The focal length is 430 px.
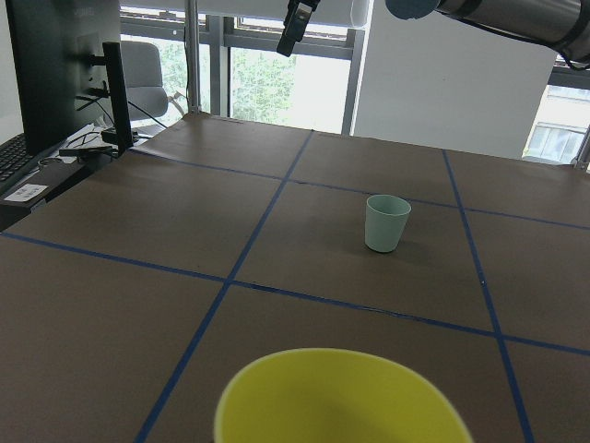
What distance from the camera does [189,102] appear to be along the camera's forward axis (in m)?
1.356

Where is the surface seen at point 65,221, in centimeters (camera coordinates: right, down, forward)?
(-40.8, -0.4, 76.2)

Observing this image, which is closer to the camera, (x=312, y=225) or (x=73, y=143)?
(x=312, y=225)

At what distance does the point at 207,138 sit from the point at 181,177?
257 millimetres

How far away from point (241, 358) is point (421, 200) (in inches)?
23.96

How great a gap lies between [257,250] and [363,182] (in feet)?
1.307

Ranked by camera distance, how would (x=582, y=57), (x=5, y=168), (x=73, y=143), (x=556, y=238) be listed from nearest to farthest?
(x=582, y=57) → (x=556, y=238) → (x=5, y=168) → (x=73, y=143)

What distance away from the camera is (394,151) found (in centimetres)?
123.8

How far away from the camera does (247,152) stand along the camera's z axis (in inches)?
44.10

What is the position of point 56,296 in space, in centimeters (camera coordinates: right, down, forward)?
(-33.1, 10.2, 59.3)

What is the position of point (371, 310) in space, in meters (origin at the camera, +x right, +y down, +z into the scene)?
(0.112, 0.128, 0.631)

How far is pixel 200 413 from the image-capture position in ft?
1.507

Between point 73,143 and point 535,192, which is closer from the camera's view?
point 535,192

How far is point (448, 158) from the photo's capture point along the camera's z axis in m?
1.232

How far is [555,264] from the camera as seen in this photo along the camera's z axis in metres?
0.793

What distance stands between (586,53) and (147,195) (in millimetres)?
811

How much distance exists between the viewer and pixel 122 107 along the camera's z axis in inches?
43.79

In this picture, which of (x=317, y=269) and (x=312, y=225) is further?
(x=312, y=225)

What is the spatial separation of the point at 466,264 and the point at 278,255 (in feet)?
1.105

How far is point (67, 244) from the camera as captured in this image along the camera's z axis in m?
0.702

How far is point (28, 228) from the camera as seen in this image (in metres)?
0.730

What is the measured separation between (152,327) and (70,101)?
705mm

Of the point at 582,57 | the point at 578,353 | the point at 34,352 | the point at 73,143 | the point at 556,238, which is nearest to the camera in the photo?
the point at 34,352
